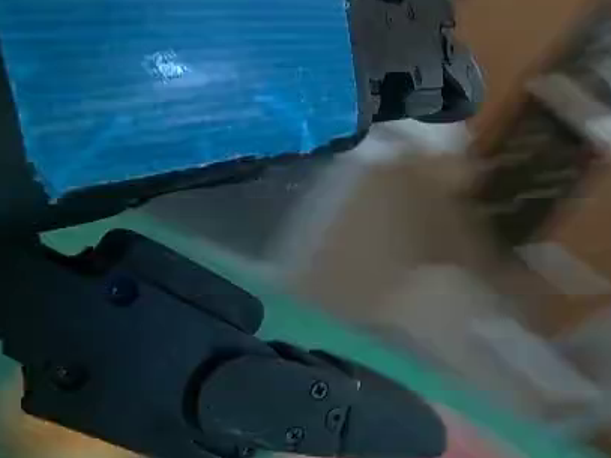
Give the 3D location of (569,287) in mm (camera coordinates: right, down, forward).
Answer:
(1162, 257, 2476)

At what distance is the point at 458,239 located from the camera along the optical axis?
294.6 centimetres

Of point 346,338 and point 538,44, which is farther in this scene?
point 538,44

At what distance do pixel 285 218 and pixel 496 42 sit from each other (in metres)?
2.67

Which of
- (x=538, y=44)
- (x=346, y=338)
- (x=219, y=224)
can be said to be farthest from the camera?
(x=538, y=44)

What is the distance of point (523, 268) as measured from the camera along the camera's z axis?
286.3 centimetres

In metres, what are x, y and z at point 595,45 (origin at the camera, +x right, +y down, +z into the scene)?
(1.803, -1.144, 3.523)

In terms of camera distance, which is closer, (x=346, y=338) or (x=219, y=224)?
(x=346, y=338)

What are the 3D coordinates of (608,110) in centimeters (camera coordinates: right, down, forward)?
(163.9, -64.4, 304.6)

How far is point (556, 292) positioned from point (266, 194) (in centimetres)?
151.3

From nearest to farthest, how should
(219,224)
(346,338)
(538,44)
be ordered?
(346,338), (219,224), (538,44)

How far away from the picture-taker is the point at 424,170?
3.53 meters

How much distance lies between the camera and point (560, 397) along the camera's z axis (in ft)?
3.56

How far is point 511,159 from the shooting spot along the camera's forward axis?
3435 millimetres

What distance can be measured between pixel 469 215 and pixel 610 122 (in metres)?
0.89

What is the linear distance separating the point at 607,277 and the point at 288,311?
2213 mm

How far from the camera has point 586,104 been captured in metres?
3.05

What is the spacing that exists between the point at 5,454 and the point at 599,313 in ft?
7.81

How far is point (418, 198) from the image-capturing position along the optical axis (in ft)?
10.17

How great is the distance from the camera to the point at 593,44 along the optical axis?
3.53 metres

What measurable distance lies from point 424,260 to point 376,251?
0.28 m

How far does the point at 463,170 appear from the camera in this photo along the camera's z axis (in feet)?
13.03
